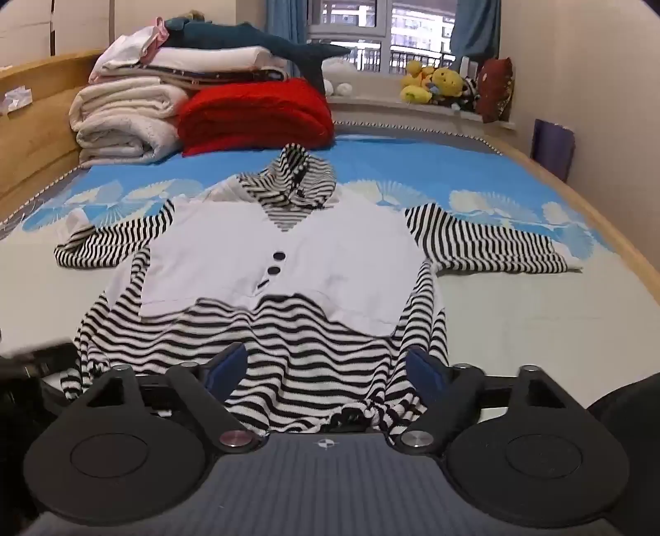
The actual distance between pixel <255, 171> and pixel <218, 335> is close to 0.653 meters.
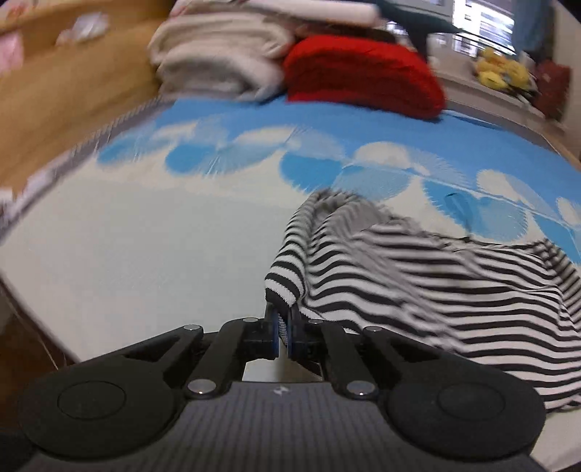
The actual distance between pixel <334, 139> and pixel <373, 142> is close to 0.100 meters.
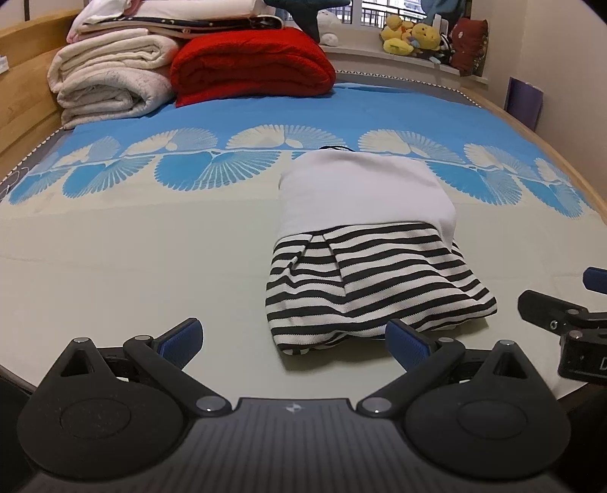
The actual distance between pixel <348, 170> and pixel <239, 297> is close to 0.208 meters.
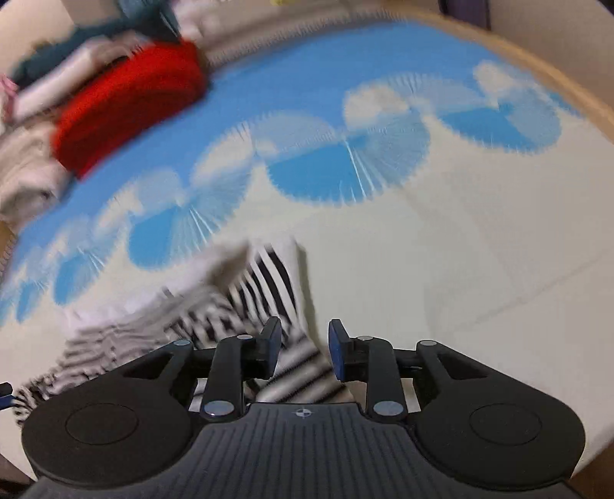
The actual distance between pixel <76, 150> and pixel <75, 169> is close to 0.091 meters.
